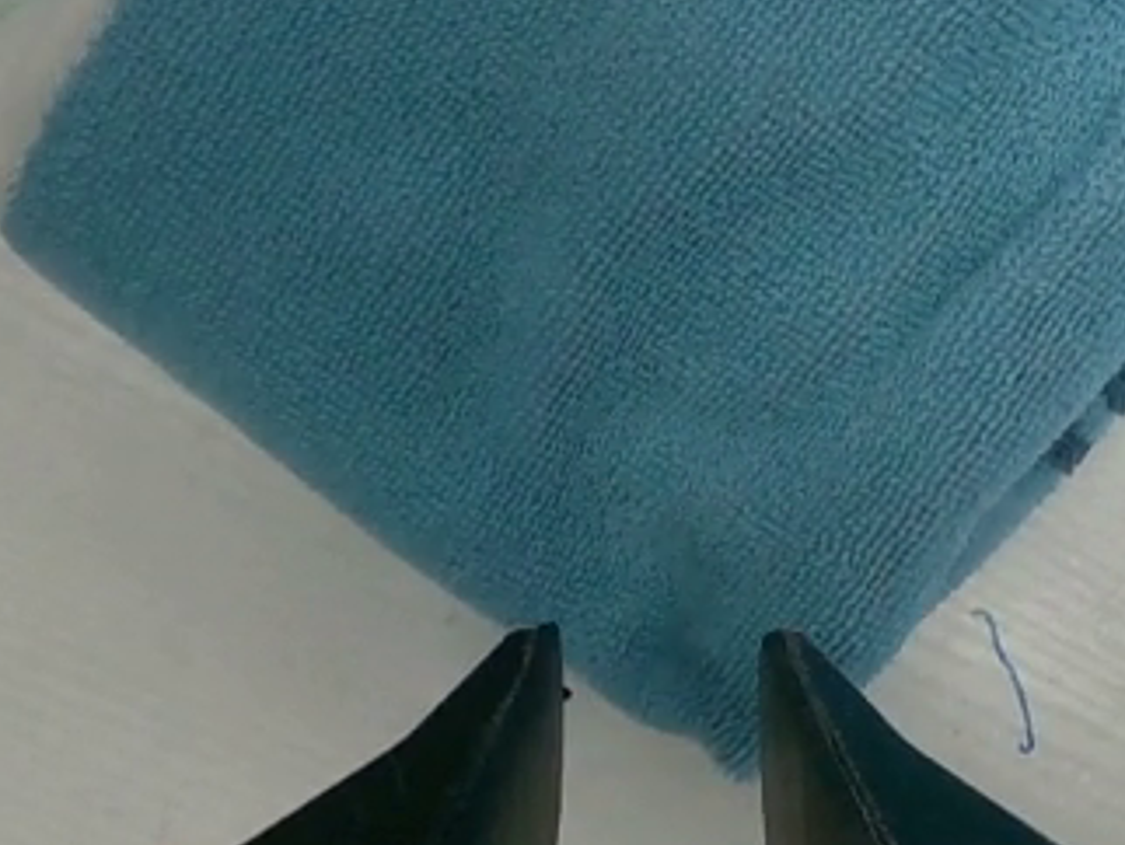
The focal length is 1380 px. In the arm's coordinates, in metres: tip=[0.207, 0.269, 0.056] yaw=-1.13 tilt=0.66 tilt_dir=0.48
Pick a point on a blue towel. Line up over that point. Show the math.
Blue towel: at (686, 96)
Where the gripper would land: (666, 599)
Offset right in the image ≈ 0.002 m
Offset up in the image ≈ 0.061 m
Image right, in the arm's axes = (cos(yaw), sin(yaw)) = (cos(-1.13), sin(-1.13)) = (0.427, -0.904)
Image up, in the arm's axes = (-sin(yaw), cos(yaw)) = (0.904, 0.427)
Move = offset right × image right + offset up × image up = 0.002 × (0.427, -0.904) + 0.061 × (0.904, 0.427) = (0.056, 0.024) m
New position = tip + move = (0.207, 0.269) + (0.056, 0.024) = (0.263, 0.293) m
Distance to move = √(0.056² + 0.024²) = 0.061 m
Lined up to begin with (within 0.02 m)? 0.061 ≥ 0.02, so no
